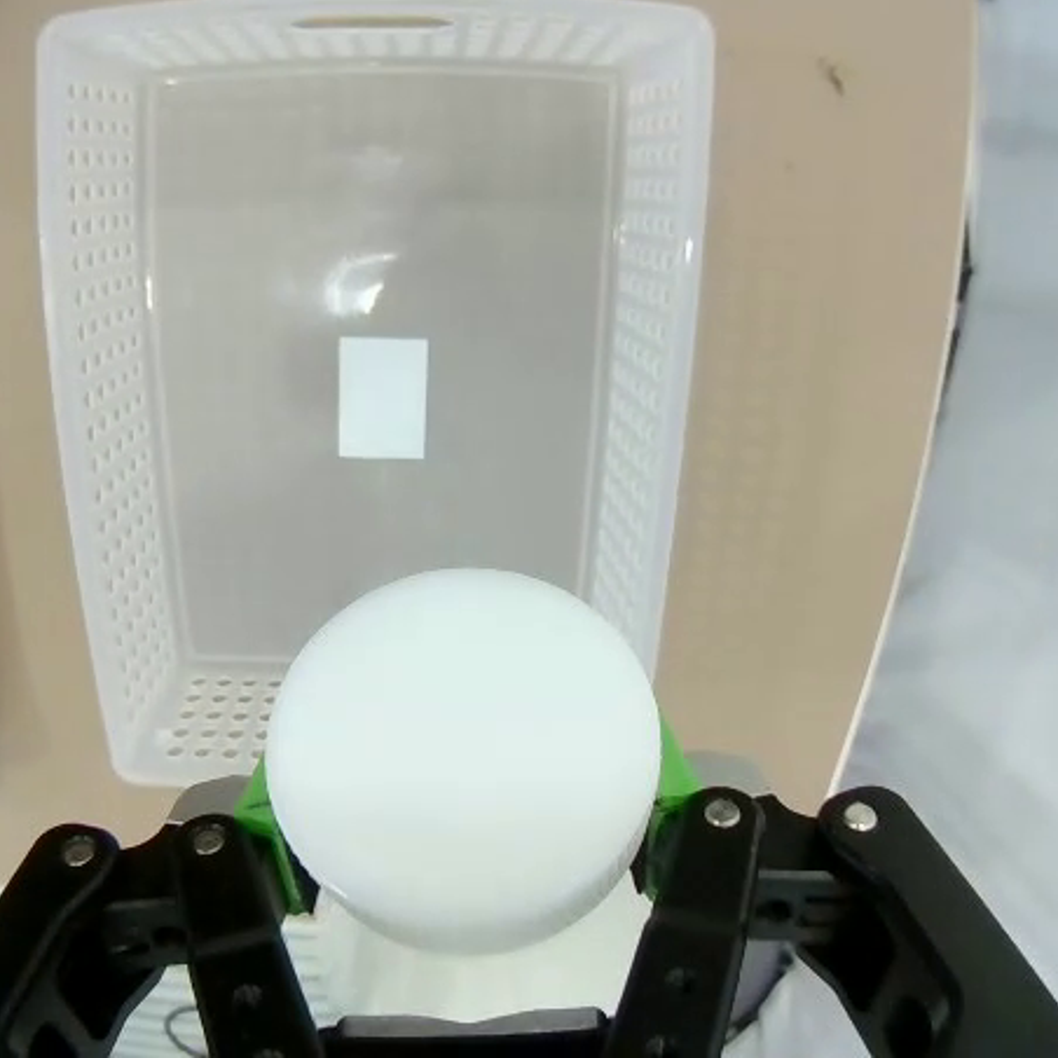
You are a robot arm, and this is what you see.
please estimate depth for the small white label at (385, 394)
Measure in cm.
Estimated at 34.0 centimetres.

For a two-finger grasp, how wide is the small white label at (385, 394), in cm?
3.6 centimetres, roughly.

